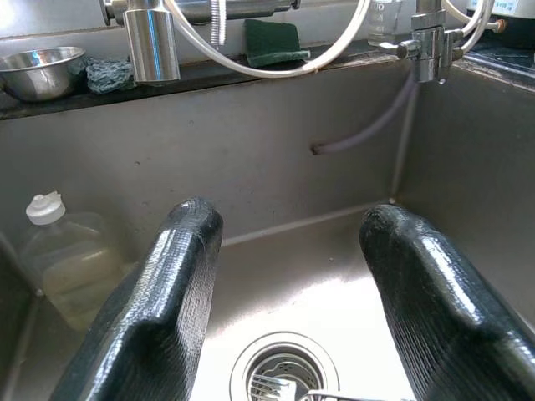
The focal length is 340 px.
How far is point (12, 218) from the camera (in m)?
0.353
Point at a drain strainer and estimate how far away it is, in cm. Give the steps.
Position in the image: (281, 355)
Edge pixels: (234, 368), (332, 364)
Apparent size = sqrt((332 - 234)**2 + (368 - 364)**2) = 98 px
Real size ~ 9.9 cm
Depth = focal length * real size / apparent size = 340 * 9.9 / 98 = 34.3 cm
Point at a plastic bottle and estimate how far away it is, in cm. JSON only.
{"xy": [71, 261], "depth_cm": 33.0}
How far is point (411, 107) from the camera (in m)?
0.432
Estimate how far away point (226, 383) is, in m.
0.329
